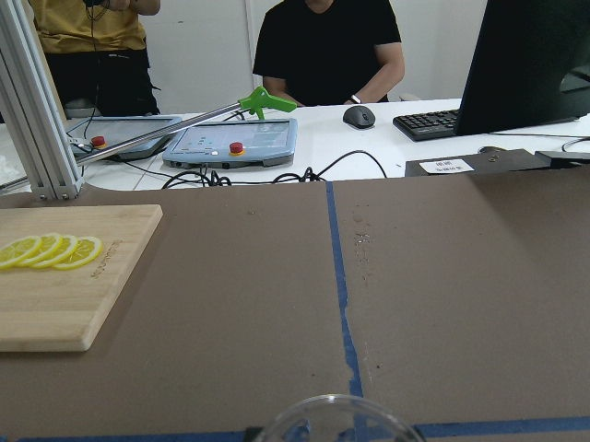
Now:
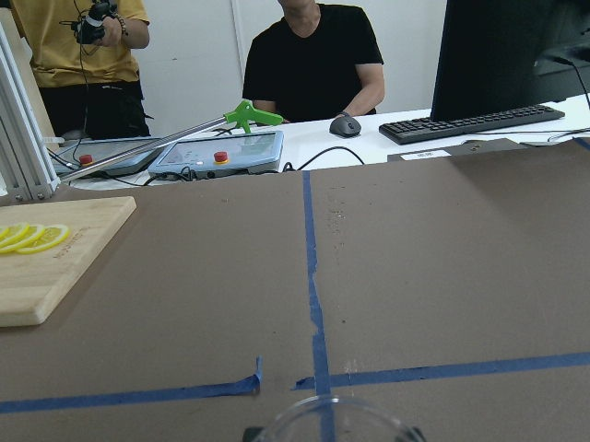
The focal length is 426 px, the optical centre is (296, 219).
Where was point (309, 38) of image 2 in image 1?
[324, 13]
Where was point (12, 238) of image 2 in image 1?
[48, 253]
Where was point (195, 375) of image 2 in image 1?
[242, 418]
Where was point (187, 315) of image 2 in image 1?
[227, 349]
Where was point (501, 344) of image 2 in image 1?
[525, 402]
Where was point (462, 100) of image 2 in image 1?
[487, 116]
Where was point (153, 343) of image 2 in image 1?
[198, 380]
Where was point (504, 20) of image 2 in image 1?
[538, 39]
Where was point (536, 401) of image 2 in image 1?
out of view
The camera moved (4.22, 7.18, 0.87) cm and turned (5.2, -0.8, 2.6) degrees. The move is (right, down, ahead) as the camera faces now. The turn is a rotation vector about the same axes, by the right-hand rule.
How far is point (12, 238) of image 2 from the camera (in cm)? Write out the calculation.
Same point in image 1: (48, 253)
Lens distortion: small
With the camera's turn undone = (48, 253) rotated by (-5.2, 0.8, -2.6) degrees = (56, 303)
Shift in y = 303 - 238 = 65 px
Pixels from centre = 303 - 219 = 84 px
Depth = (focal length · move down - pixels from centre · move ahead) / shift = (426 · 7.18 - 84 · 0.87) / 65 = (3058.68 - 73.08) / 65 = 2985.6 / 65 = 45.9 cm
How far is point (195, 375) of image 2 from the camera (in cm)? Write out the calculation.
Same point in image 1: (242, 418)
Lens distortion: small
With the camera's turn undone = (242, 418) rotated by (-5.2, 0.8, -2.6) degrees = (256, 469)
Shift in y = 469 - 375 = 94 px
Pixels from centre = 469 - 219 = 250 px
Depth = (focal length · move down - pixels from centre · move ahead) / shift = (426 · 7.18 - 250 · 0.87) / 94 = (3058.68 - 217.5) / 94 = 2841.18 / 94 = 30.2 cm
